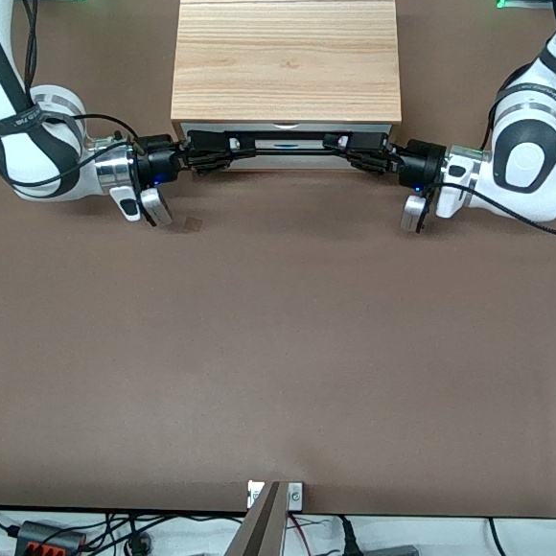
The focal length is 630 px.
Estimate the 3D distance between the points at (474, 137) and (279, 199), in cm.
38.3
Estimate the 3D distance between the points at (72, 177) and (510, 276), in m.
0.731
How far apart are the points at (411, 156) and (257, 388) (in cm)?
44.6
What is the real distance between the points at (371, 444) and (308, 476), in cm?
11.3
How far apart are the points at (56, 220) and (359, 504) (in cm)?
69.4
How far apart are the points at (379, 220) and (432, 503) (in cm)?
46.4
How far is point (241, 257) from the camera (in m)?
1.091
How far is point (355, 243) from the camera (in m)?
1.099
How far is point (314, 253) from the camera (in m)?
1.091
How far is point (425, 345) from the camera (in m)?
1.041
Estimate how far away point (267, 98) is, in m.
0.949
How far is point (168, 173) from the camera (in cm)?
94.4
